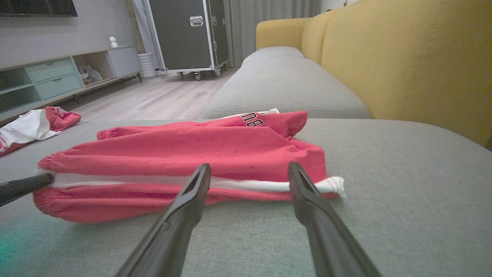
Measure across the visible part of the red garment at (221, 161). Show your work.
True size ≈ 29.2 cm
Edges: (54, 179), (324, 151)
Size in the image = √((324 - 54)² + (179 - 151)²) = 271 px
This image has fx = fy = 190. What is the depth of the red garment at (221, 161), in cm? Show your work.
Depth = focal length × true size / size in the image = 190 × 29.2 / 271 = 20.5 cm
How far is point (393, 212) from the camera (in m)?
0.192
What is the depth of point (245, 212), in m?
0.202
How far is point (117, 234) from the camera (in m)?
0.190
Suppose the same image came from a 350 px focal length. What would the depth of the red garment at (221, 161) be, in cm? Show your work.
Depth = focal length × true size / size in the image = 350 × 29.2 / 271 = 37.7 cm
